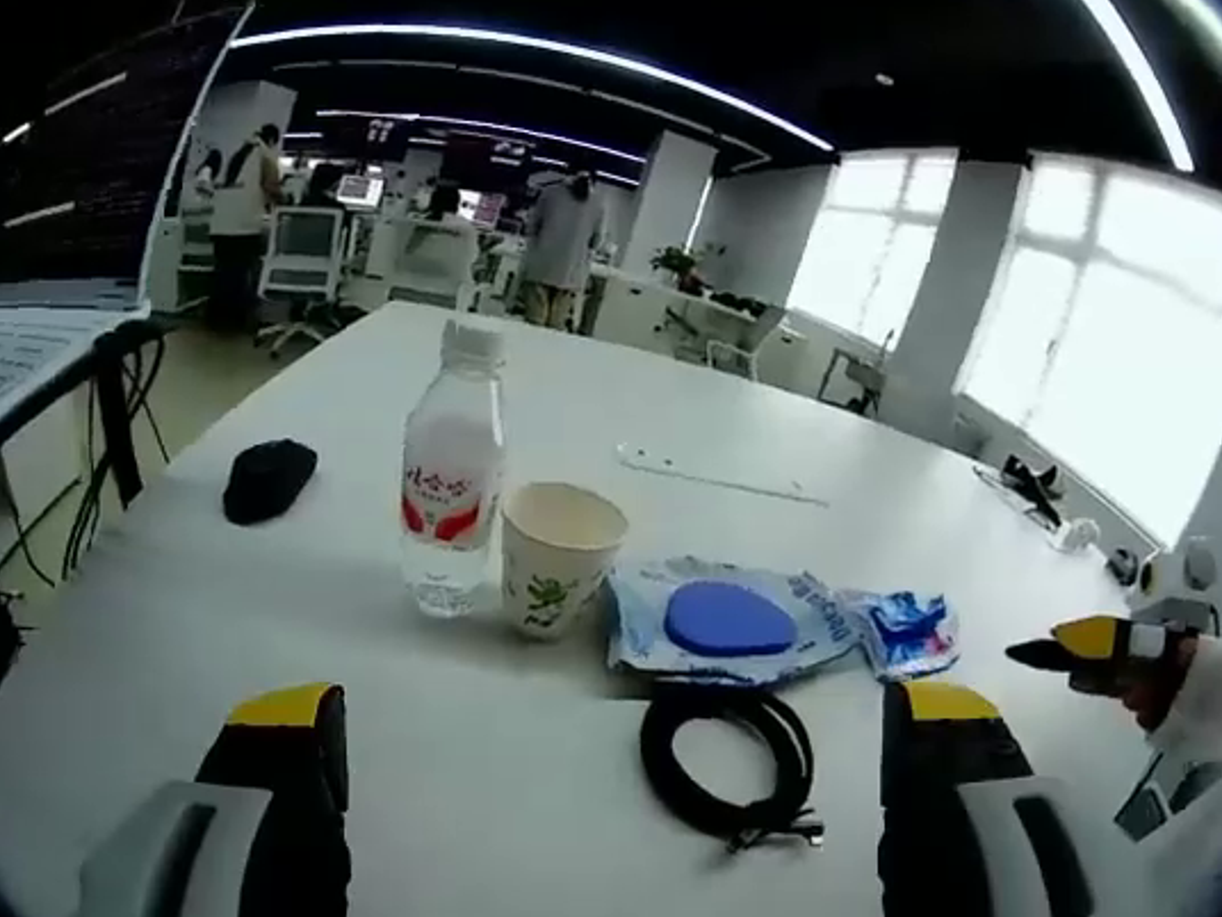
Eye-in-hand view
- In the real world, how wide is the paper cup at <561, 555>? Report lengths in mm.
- 60 mm
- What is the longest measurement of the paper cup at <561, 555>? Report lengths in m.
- 0.088 m
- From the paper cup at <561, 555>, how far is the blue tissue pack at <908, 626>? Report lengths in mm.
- 335 mm
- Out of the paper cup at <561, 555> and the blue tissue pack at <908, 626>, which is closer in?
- the paper cup
